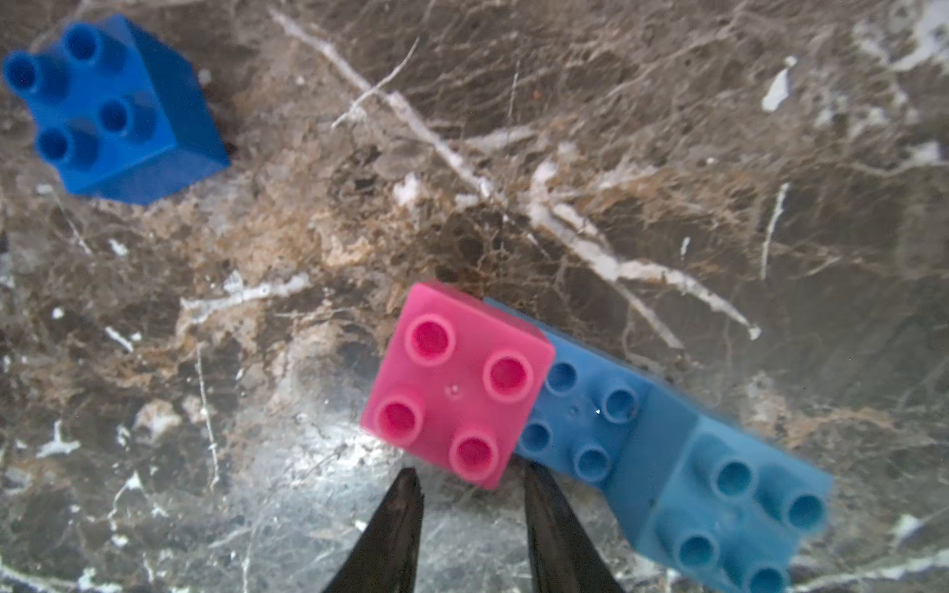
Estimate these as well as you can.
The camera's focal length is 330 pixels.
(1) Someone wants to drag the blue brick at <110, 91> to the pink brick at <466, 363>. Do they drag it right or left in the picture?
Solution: Right.
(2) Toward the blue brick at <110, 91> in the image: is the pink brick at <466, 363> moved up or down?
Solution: Up.
